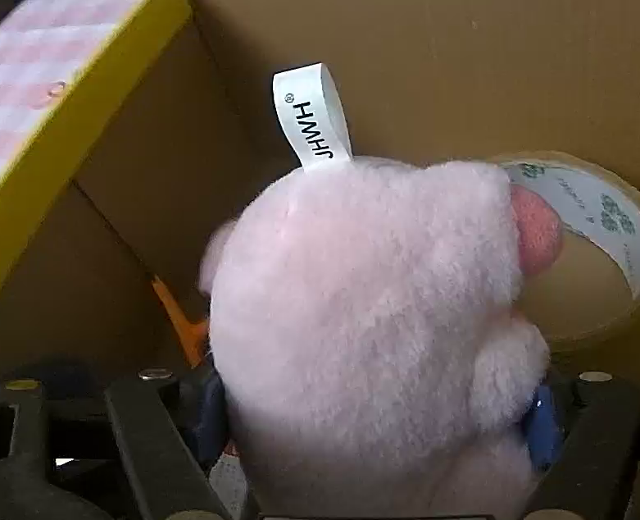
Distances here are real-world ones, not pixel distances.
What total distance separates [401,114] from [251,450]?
18.2 centimetres

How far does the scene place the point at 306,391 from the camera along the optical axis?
0.097 metres

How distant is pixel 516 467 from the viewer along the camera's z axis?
0.102 meters

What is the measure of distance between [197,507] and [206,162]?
0.746ft

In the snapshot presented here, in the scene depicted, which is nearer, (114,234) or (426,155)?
(114,234)

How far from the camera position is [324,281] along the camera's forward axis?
0.319 ft

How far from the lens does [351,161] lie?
10.6 centimetres

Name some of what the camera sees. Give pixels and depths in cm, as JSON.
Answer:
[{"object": "big pink plush", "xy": [370, 298], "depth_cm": 9.6}, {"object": "tape roll", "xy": [592, 248], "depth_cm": 23.7}]

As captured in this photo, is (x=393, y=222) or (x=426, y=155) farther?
(x=426, y=155)

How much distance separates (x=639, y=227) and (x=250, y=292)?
0.527 ft

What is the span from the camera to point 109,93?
213 millimetres

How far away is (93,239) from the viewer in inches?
8.67

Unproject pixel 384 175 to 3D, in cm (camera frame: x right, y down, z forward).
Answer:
(1.1, -1.4, 10.4)

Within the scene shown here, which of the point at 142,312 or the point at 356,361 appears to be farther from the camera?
the point at 142,312

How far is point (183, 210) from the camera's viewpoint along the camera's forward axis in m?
0.269

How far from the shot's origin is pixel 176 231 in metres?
0.268

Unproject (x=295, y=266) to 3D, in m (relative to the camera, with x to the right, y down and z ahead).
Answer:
(-0.004, 0.001, 0.099)

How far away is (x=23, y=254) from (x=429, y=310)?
0.150 m
